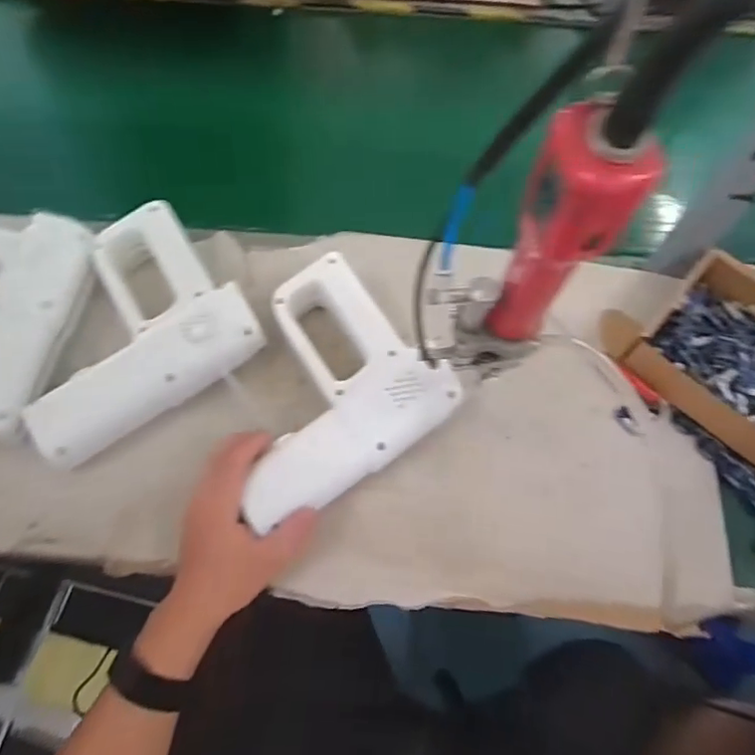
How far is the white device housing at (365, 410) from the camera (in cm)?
49.5
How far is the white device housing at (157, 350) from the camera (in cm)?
51.7
